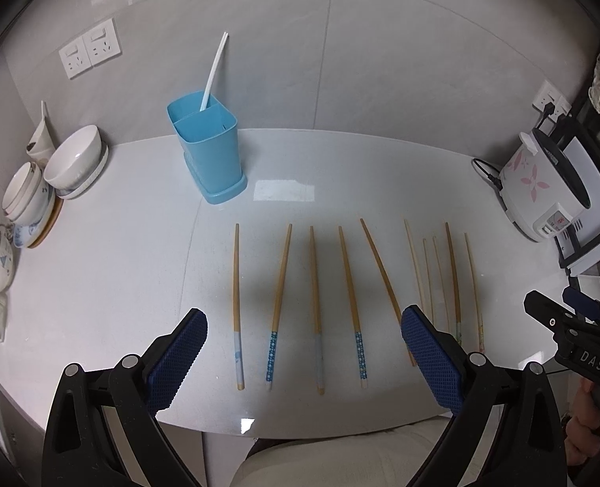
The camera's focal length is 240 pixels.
Operator: Locate a white table with one point. (Use "N/A" if it's out of view.)
Robot: column 108, row 262
Operator: Give a pixel on the blue two-compartment utensil holder, and its distance along the optical axis in cm. (Use "N/A" if it's out of view.)
Robot: column 207, row 152, 28 cm
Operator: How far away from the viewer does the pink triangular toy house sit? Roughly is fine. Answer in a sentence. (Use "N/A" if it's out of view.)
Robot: N/A
Operator: Give an estimate of the distance between pixel column 180, row 340 and pixel column 446, row 66. Roughly is fine. Tell me briefly.
Robot: Just about 54 cm.
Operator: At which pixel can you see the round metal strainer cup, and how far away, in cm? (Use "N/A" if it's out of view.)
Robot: N/A
